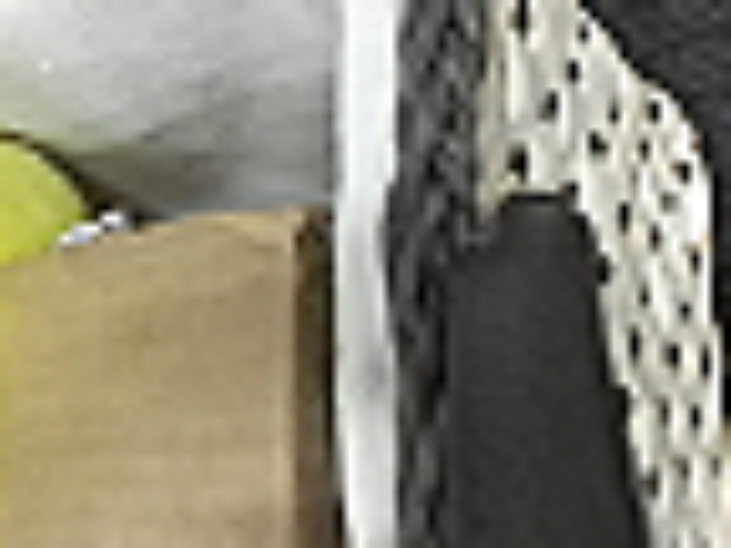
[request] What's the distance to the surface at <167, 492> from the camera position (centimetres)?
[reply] It's roughly 13.5 centimetres from the lens.
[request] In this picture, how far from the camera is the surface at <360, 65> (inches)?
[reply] Somewhere near 4.9 inches.
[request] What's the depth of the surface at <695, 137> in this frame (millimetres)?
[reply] Close to 281 millimetres.
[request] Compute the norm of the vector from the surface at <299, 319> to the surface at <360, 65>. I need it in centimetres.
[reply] approx 3.7 centimetres
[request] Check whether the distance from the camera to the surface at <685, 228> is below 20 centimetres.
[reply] No
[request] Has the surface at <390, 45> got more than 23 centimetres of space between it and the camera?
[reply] No
